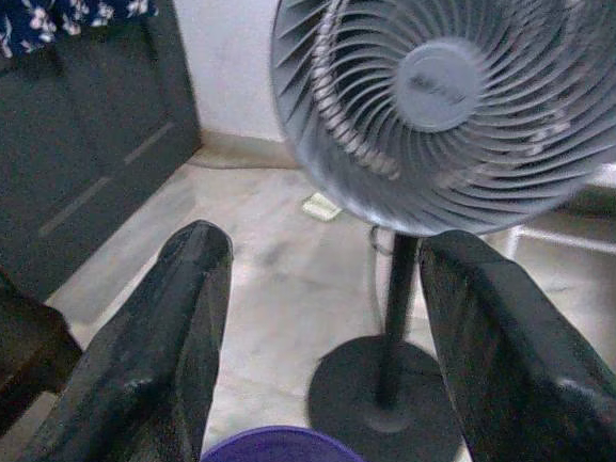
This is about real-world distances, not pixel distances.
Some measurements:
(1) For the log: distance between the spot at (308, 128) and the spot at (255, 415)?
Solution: approx. 64.2 centimeters
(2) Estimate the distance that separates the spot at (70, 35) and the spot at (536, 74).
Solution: approx. 101.3 centimeters
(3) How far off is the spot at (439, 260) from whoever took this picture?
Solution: approx. 9.2 centimeters
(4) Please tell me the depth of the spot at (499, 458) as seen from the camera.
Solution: approx. 6.8 centimeters
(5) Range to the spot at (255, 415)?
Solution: approx. 81.3 centimeters
